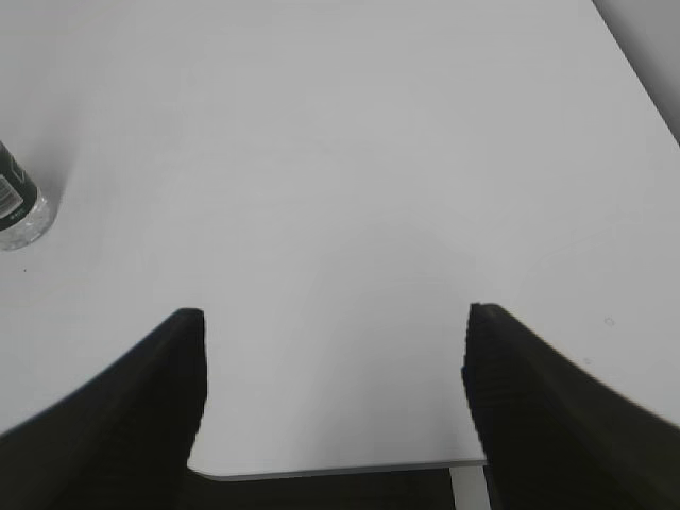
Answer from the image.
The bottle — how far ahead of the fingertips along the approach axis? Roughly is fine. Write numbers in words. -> Twenty-eight centimetres.
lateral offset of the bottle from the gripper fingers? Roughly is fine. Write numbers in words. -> Left twenty-three centimetres.
